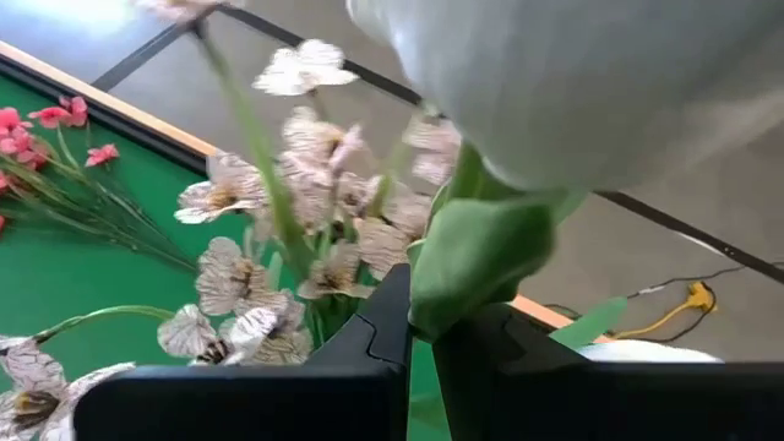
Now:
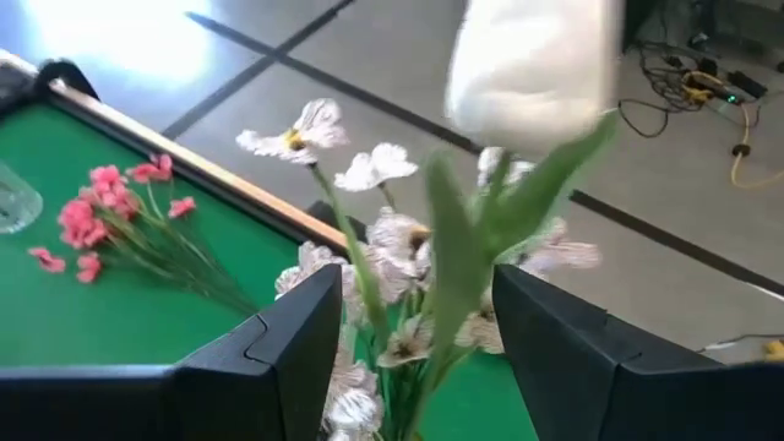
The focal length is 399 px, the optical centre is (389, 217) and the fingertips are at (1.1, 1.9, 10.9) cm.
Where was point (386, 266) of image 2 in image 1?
[303, 180]
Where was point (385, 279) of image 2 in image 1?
[300, 193]
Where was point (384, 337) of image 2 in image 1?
[302, 263]
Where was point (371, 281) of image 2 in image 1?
[283, 193]
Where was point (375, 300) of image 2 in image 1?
[289, 219]
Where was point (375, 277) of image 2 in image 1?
[288, 190]
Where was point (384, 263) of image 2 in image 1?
[301, 177]
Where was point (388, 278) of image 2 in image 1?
[304, 191]
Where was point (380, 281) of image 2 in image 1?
[294, 194]
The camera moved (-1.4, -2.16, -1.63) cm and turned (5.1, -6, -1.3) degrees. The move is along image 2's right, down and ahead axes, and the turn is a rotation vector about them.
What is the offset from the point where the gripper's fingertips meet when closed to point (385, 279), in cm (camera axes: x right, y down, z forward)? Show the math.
In image 1: (300, 193)
Lens distortion: small
Without the rotation = (300, 193) rotated by (-5.1, 6, 1.3) degrees = (343, 227)
Parallax in y = 227 − 279 = -52 px
Pixels from centre = 227 − 217 = 10 px
Depth = (focal length × move down − pixels from centre × move ahead) / parallax = (399 × (-2.16) − 10 × (-1.63)) / (-52) = (-861.84 − (-16.3)) / (-52) = -845.54 / (-52) = 16.3 cm
Right of the camera = (x − centre x) × depth / focal length = (385 − 389) × 16.3 / 399 = -0.2 cm
Down from the camera = (y − centre y) × depth / focal length = (279 − 217) × 16.3 / 399 = 2.5 cm
From the fingertips = (right, down, depth) − fingertips = (-0.2, 2.5, 16.3) − (1.1, 1.9, 10.9) = (-1.3, 0.6, 5.4) cm
Would the fingertips close on that exact spot? no
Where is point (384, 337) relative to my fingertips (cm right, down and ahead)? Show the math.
In image 1: (302, 263)
Lens distortion: small
Without the rotation = (302, 263) rotated by (-5.1, 6, 1.3) degrees = (343, 297)
Parallax in x = 343 − 384 = -41 px
Pixels from centre = 343 − 389 = -46 px
Depth = (focal length × move right − pixels from centre × move ahead) / parallax = (399 × (-1.4) − (-46) × (-1.63)) / (-41) = (-558.6 − 74.98) / (-41) = -633.58 / (-41) = 15.5 cm
Right of the camera = (x − centre x) × depth / focal length = (384 − 389) × 15.5 / 399 = -0.2 cm
Down from the camera = (y − centre y) × depth / focal length = (337 − 217) × 15.5 / 399 = 4.7 cm
From the fingertips = (right, down, depth) − fingertips = (-0.2, 4.7, 15.5) − (1.1, 1.9, 10.9) = (-1.3, 2.8, 4.6) cm
Would the fingertips close on that exact spot? no
